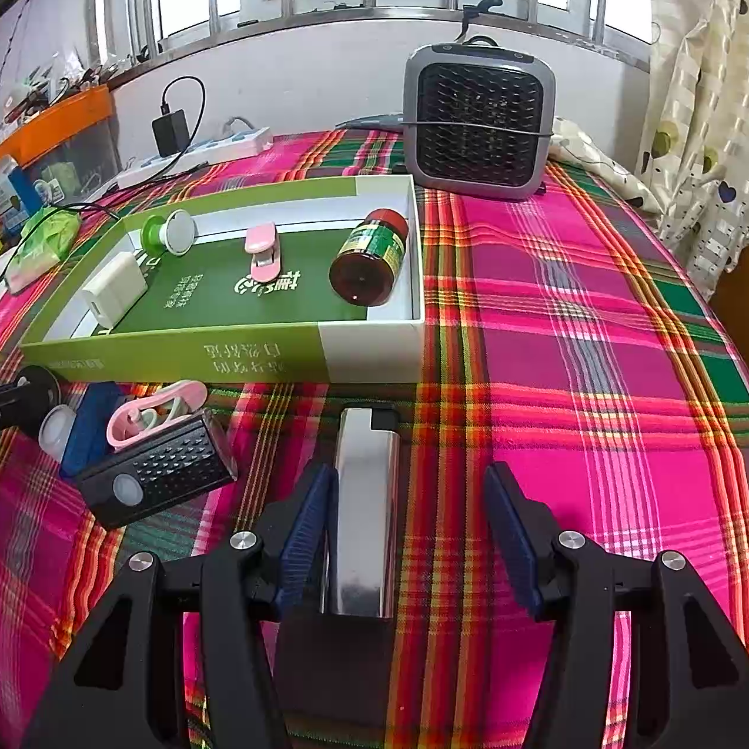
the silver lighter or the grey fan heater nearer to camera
the silver lighter

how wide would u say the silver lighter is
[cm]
1.9 cm

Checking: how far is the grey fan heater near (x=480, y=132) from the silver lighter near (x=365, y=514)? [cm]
26.1 cm

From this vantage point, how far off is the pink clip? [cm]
12.3 cm

